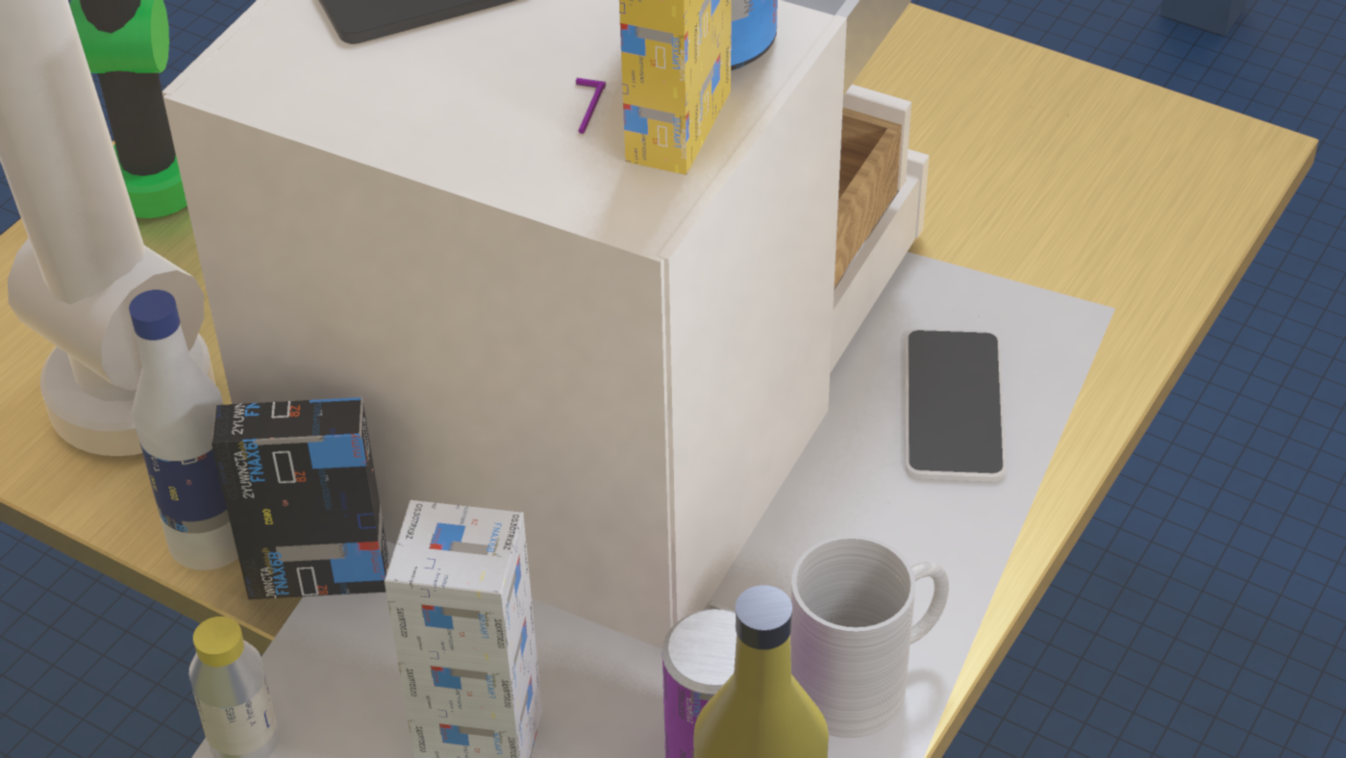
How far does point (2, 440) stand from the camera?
5.606 feet

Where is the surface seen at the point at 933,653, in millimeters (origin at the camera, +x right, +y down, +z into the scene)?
(177, 187, 1555)

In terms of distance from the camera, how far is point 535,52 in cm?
143.8

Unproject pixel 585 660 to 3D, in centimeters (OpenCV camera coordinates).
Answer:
(-6.0, 19.2, 155.6)

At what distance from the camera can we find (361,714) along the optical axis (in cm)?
152.8

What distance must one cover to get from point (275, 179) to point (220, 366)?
37.7 cm

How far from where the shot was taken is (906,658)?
1.484 meters

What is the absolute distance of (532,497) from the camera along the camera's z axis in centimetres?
151.4

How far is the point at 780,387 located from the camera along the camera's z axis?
158.3 centimetres

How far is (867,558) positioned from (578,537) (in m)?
0.193

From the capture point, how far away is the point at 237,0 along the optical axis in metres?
3.099

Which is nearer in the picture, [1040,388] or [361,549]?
[361,549]

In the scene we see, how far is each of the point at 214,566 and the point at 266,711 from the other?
0.171 m

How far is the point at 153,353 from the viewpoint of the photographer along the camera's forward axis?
1484 mm

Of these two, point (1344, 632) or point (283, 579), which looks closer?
point (283, 579)

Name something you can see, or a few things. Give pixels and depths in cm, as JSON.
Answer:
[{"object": "bottle", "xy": [179, 437], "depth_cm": 151.9}, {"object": "box", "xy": [301, 497], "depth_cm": 152.4}]

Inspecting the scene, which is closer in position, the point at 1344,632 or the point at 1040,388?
the point at 1040,388

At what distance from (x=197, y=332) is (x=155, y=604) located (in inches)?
30.04
